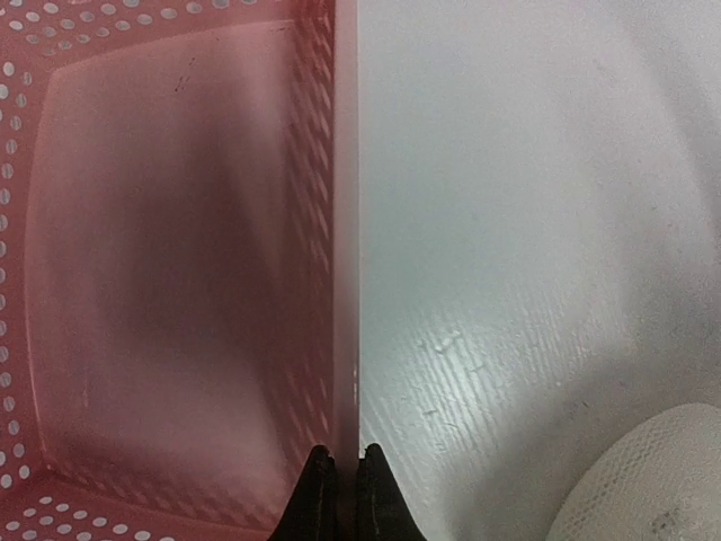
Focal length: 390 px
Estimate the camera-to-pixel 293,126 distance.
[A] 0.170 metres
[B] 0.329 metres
[A] 0.170 metres

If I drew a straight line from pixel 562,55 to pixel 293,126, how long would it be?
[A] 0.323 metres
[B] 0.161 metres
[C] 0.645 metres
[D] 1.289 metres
[B] 0.161 metres

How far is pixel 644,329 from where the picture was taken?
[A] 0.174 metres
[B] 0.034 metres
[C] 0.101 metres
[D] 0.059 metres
[A] 0.174 metres

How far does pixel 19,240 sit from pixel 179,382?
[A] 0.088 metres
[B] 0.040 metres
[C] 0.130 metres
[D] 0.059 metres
[C] 0.130 metres

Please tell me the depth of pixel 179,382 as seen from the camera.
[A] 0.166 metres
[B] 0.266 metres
[A] 0.166 metres

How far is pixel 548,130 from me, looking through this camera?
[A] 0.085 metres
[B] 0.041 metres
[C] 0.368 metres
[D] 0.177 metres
[D] 0.177 metres

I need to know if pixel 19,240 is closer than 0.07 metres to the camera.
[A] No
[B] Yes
[A] No

